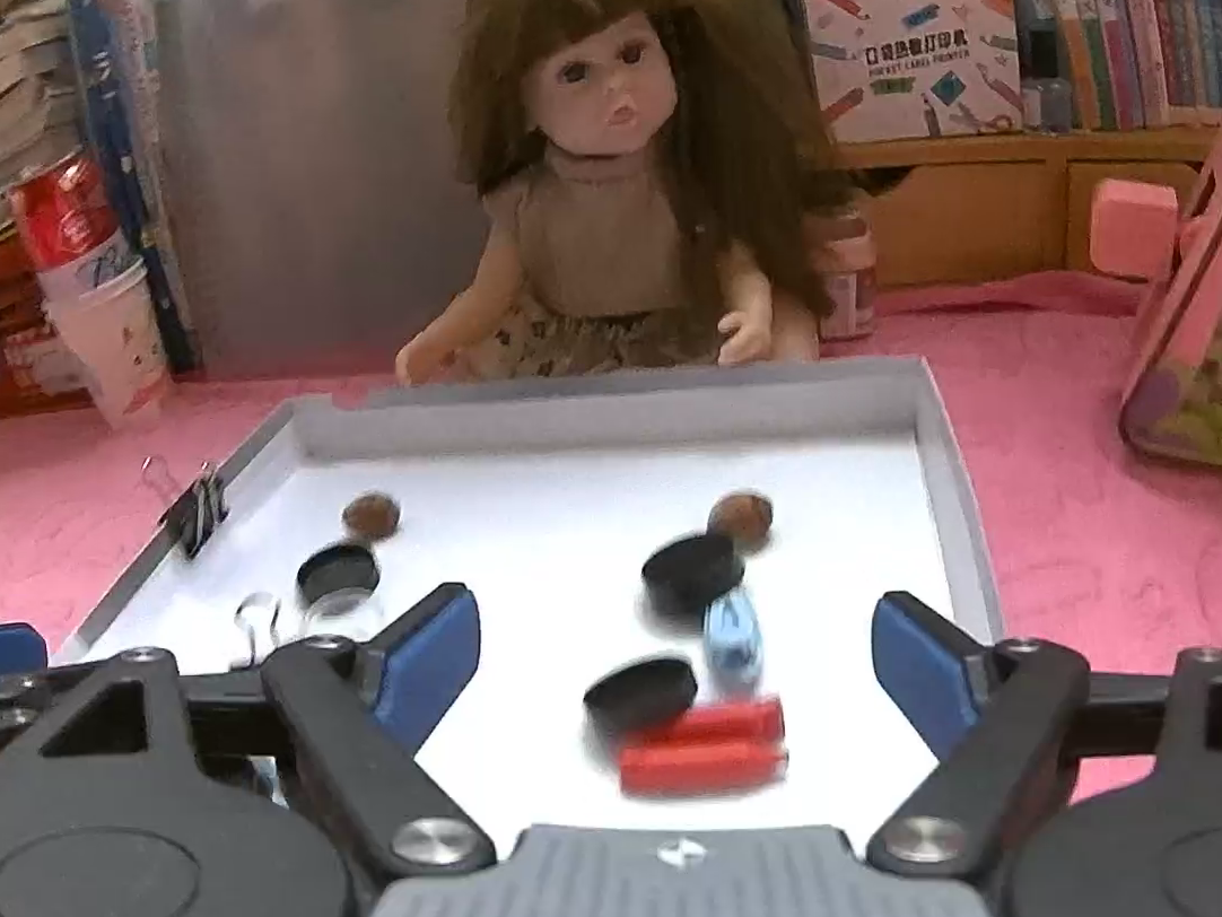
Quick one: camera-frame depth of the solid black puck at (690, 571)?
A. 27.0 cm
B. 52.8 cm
A

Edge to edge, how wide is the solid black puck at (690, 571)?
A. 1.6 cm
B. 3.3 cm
B

